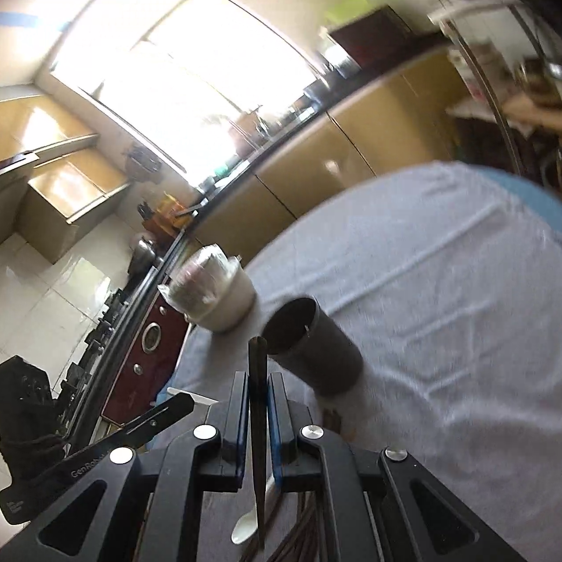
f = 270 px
### The length of the dark cylindrical utensil holder at <305, 340> is what (millimeters)? Leave out the unit.
124

### Set the gripper width for the dark cylindrical utensil holder at <305, 340>: how wide is it (millimeters)? Leave out the unit.
68

### From the camera, how far is the dark cylindrical utensil holder at <305, 340> (millimeters)? Leave out the unit.
251

